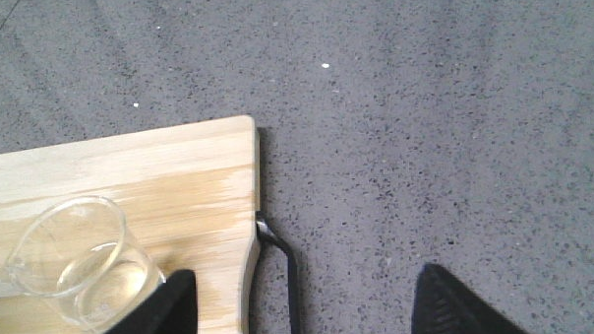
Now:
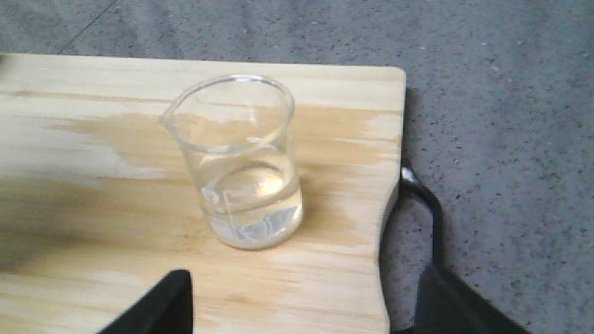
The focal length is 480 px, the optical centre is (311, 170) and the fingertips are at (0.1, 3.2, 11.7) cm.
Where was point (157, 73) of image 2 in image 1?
[17, 168]
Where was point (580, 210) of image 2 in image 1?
[410, 223]
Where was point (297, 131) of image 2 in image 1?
[158, 207]
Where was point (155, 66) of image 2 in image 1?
[14, 161]
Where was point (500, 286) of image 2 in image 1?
[349, 314]
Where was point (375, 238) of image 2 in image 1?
[237, 305]
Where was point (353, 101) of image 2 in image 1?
[209, 162]
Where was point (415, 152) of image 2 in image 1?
[273, 195]
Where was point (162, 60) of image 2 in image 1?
[20, 152]
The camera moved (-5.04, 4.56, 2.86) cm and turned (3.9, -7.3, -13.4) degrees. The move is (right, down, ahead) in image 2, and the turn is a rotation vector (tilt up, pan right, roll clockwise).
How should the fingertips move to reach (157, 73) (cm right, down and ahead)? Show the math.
In image 1: (17, 168)
Lens distortion: small
Without the rotation = (17, 168) rotated by (-3.9, 7.3, 13.4) degrees = (100, 143)
Parallax in y = 143 - 73 = 70 px
Pixels from centre = 143 - 170 = -27 px
Depth = (focal length * move down - pixels from centre * move ahead) / parallax = (480 * 4.56 - (-27) * 2.86) / 70 = (2188.8 - (-77.22)) / 70 = 2266.02 / 70 = 32.4 cm
Right of the camera = (x - centre x) * depth / focal length = (157 - 311) * 32.4 / 480 = -10.4 cm
Down from the camera = (y - centre y) * depth / focal length = (73 - 170) * 32.4 / 480 = -6.5 cm
From the fingertips = (right, down, depth) - fingertips = (-10.4, -6.5, 32.4) - (0.1, 3.2, 11.7) = (-10.5, -9.7, 20.7) cm
Would closing now pinch that exact spot? no
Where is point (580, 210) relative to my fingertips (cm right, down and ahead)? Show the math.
In image 1: (410, 223)
Lens distortion: small
Without the rotation = (410, 223) rotated by (-3.9, 7.3, 13.4) degrees = (457, 288)
Parallax in x = 457 - 580 = -123 px
Pixels from centre = 457 - 311 = 146 px
Depth = (focal length * move right - pixels from centre * move ahead) / parallax = (480 * (-5.04) - 146 * 2.86) / (-123) = (-2419.2 - 417.56) / (-123) = -2836.76 / (-123) = 23.1 cm
Right of the camera = (x - centre x) * depth / focal length = (580 - 311) * 23.1 / 480 = 12.9 cm
Down from the camera = (y - centre y) * depth / focal length = (210 - 170) * 23.1 / 480 = 1.9 cm
From the fingertips = (right, down, depth) - fingertips = (12.9, 1.9, 23.1) - (0.1, 3.2, 11.7) = (12.8, -1.3, 11.4) cm
Would closing now pinch that exact spot? no
